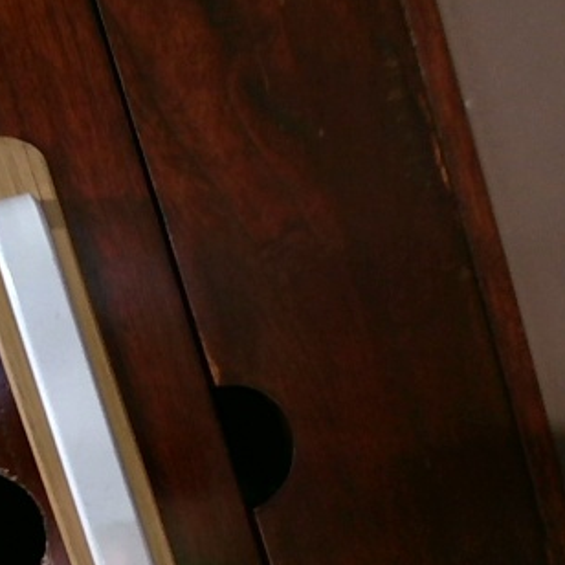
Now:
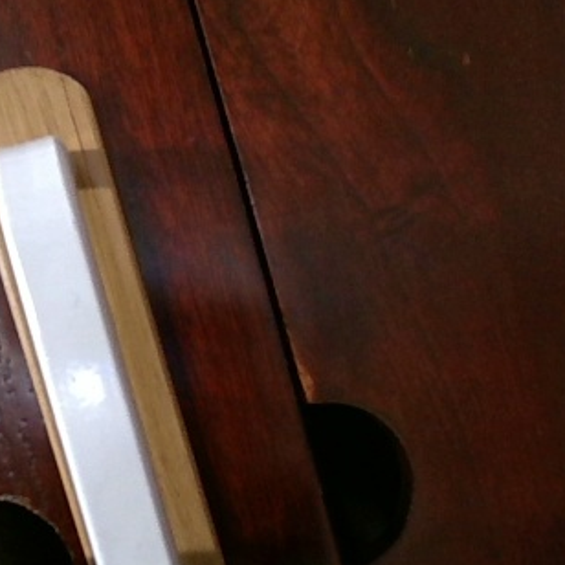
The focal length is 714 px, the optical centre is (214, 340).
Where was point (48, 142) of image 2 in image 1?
[28, 197]
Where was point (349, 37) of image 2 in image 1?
[237, 116]
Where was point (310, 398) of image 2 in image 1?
[217, 382]
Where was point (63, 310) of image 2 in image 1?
[44, 324]
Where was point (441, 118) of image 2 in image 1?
[304, 175]
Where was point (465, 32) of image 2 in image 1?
[319, 112]
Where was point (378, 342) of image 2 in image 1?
[265, 338]
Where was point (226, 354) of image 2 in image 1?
[154, 352]
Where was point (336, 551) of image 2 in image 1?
[240, 494]
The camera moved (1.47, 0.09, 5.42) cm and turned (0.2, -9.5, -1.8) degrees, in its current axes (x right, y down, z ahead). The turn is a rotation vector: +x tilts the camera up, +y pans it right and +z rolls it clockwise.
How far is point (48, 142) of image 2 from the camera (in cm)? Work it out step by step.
Same point in image 1: (28, 197)
Lens distortion: small
Without the rotation = (28, 197) rotated by (-0.2, 9.5, 1.8) degrees = (155, 200)
Shift in x = 155 - 48 = 107 px
Pixels from centre = 155 - 214 = -59 px
Depth = (focal length × move right - pixels from centre × move ahead) / shift = (714 × 1.47 - (-59) × 5.42) / 107 = (1049.58 - (-319.78)) / 107 = 1369.36 / 107 = 12.8 cm
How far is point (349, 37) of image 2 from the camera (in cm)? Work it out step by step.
Same point in image 1: (237, 116)
Lens distortion: small
Without the rotation = (237, 116) rotated by (-0.2, 9.5, 1.8) degrees = (364, 117)
Shift in y = 117 - 37 = 80 px
Pixels from centre = 117 - 340 = -223 px
Depth = (focal length × move down - pixels from centre × move ahead) / shift = (714 × 0.09 - (-223) × 5.42) / 80 = (64.26 - (-1208.66)) / 80 = 1272.92 / 80 = 15.9 cm
